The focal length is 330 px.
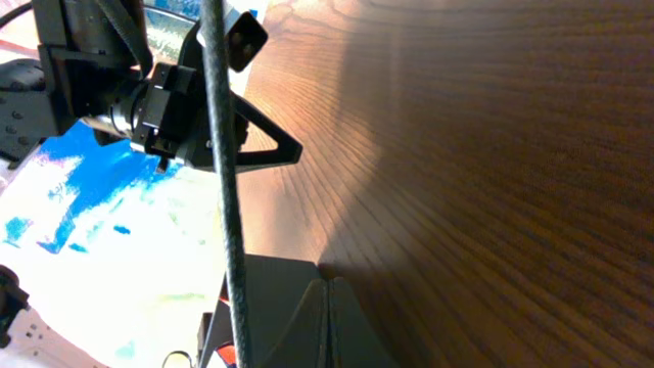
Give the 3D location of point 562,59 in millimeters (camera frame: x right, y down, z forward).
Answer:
(96, -49, 132)

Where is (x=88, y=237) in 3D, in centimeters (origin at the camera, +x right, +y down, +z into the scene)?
(-88.2, 20.8, 123.0)

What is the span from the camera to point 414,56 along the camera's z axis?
22.5cm

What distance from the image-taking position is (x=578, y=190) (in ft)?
0.386

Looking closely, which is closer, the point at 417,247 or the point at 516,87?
the point at 516,87

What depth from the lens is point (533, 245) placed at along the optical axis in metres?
0.129

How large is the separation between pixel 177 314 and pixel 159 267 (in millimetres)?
232

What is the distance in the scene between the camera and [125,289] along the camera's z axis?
4.293ft

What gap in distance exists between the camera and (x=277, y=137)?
0.801 feet

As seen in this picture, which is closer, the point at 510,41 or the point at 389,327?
the point at 510,41

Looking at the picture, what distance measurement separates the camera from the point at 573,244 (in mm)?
116

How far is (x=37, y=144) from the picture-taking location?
0.873 ft

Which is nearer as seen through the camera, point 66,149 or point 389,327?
point 389,327

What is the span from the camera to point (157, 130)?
0.759 feet

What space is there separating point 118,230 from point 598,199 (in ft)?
4.736

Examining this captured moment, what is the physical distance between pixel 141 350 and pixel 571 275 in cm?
167.5

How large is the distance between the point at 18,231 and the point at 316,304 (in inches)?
61.24
